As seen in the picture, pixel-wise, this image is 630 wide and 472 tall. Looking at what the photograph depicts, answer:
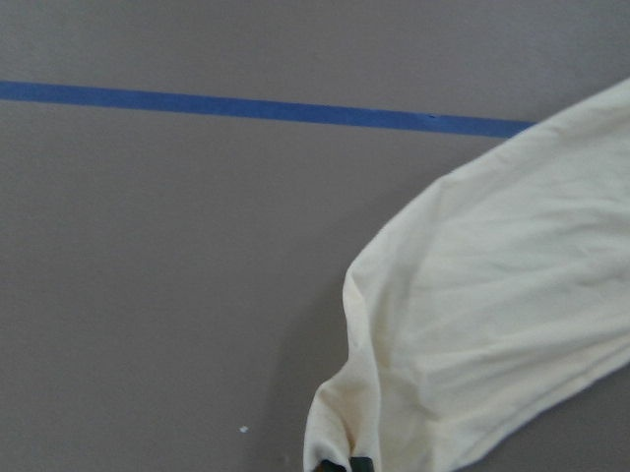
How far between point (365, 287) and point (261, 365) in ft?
0.186

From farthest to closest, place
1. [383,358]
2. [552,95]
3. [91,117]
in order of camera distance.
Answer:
[552,95] → [91,117] → [383,358]

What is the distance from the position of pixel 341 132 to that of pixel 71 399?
0.169m

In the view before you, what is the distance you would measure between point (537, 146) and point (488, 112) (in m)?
0.029

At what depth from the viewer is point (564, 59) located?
24.4 centimetres

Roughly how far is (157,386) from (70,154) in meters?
0.114

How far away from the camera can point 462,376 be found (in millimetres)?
198

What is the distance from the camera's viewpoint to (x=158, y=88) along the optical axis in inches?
8.80

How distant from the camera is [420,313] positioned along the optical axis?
20.3 centimetres

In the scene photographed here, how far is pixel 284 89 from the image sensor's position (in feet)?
0.748

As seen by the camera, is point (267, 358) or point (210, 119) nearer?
point (267, 358)

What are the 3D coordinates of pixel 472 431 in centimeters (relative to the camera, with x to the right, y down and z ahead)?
(6.6, 8.2, 19.4)

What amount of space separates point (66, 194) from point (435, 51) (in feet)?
0.641

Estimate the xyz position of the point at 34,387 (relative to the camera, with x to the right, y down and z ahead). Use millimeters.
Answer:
(-117, 62, 190)

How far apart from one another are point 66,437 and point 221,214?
11.3 centimetres

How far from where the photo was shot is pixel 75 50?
0.738ft

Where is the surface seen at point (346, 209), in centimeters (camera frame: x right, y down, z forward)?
(1.4, -1.4, 21.6)

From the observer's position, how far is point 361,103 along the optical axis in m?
0.229

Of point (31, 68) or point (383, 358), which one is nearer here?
point (383, 358)

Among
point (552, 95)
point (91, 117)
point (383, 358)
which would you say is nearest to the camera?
point (383, 358)

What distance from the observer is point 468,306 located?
206 millimetres

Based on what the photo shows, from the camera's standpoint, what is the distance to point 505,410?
0.645 ft

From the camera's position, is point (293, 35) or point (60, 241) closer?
point (60, 241)
